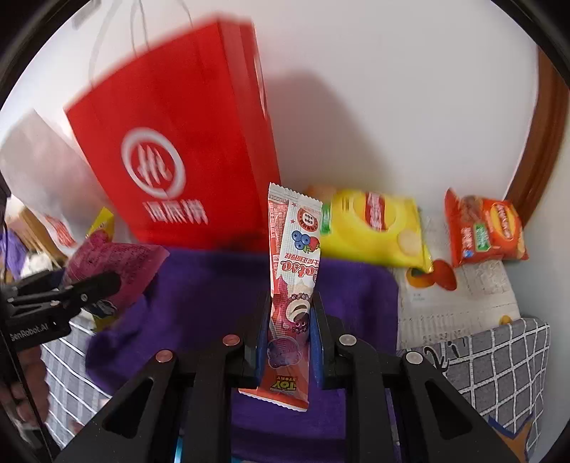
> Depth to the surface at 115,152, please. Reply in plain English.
6.6 inches or so.
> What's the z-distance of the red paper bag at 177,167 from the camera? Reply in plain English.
Somewhere near 7.2 inches.
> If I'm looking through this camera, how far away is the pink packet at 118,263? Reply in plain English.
5.2 inches, roughly.
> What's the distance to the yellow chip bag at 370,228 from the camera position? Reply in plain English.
It's about 9.9 inches away.
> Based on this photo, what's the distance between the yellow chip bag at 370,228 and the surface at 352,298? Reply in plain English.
Best guess: 3.5 inches.
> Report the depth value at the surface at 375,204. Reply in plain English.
10.6 inches.
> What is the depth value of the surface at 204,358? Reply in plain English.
2.5 inches.
